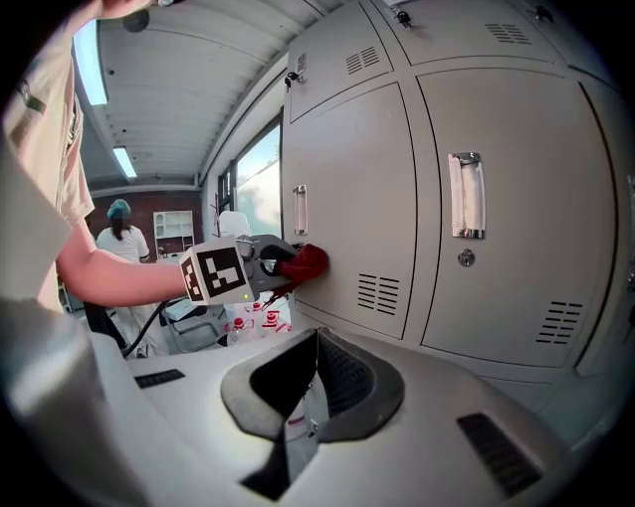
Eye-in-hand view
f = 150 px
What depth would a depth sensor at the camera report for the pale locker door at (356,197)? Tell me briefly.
Somewhere near 23.1 cm.
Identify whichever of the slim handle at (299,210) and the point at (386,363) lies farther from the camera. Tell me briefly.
I'd go with the slim handle at (299,210).
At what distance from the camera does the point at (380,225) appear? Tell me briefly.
It's roughly 21.3 cm from the lens.
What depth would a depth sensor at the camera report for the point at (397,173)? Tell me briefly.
18.2 cm, roughly.
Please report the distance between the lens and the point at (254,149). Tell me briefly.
Approximately 200.1 cm.
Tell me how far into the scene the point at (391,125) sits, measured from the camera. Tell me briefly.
The camera is 17.0 cm from the point at (391,125).
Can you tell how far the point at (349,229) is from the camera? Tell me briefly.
Somewhere near 24.8 cm.
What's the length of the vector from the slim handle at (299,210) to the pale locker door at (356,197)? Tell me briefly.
About 13.9 cm, straight-line.
